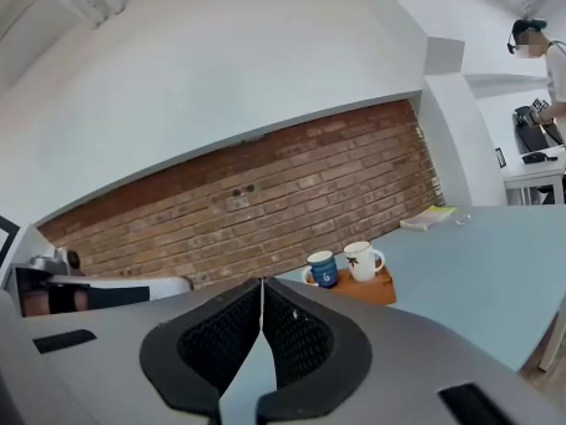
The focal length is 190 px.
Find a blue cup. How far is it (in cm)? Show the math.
Position in the image: (321, 268)
Endpoints: (304, 269), (337, 269)
Size in pixels = 337 - 304 = 33 px
Actual size: about 8.8 cm
Distance from the camera = focal length * actual size / size in pixels = 190 * 8.8 / 33 = 50.7 cm
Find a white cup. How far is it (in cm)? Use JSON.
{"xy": [359, 254], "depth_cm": 43.5}
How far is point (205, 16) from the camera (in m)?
0.85
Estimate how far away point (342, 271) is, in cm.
53.7
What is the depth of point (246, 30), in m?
0.83
